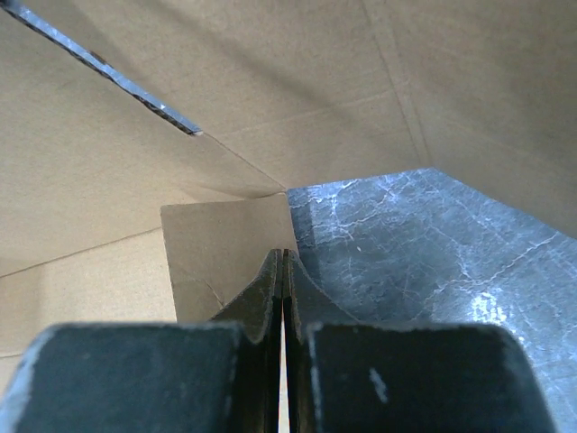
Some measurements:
Which of the two, the point at column 252, row 250 or the point at column 254, row 79, is further from the camera?
point at column 252, row 250

Next, the distance between the point at column 61, row 59 and the point at column 276, row 84. [cm] Leave out the unit.
5.3

How far back from the lens is the point at column 140, row 110, in cm? Leave out the unit.
10.4

